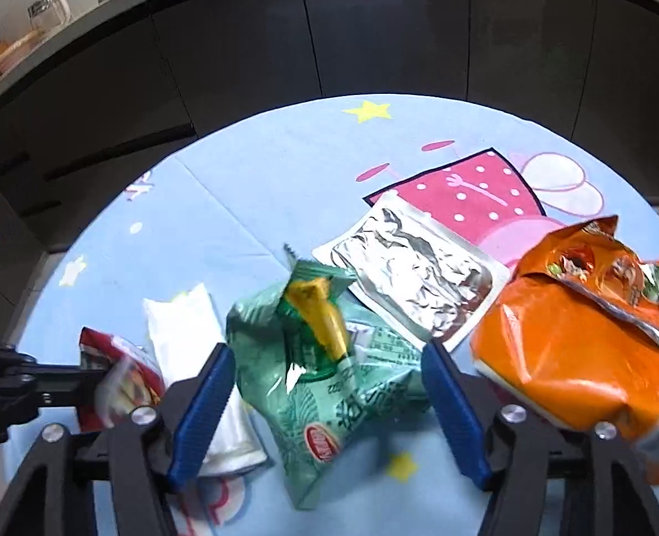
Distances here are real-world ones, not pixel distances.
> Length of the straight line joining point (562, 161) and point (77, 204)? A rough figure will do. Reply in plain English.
The Euclidean distance from point (562, 161) to point (77, 204) measures 134cm.
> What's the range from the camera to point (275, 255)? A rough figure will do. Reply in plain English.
Along the camera's viewing axis, point (275, 255) is 22cm out.
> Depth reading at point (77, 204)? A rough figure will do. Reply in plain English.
Point (77, 204) lies at roughly 97cm from the camera.
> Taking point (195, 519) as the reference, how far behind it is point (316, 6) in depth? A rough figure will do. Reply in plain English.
With point (195, 519) set to zero depth, point (316, 6) sits at 41cm.
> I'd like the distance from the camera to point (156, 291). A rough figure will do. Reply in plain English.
Point (156, 291) has a depth from the camera of 22cm.
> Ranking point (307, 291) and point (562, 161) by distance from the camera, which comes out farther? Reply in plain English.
Depth comparison of point (307, 291) and point (562, 161): the farther is point (562, 161).
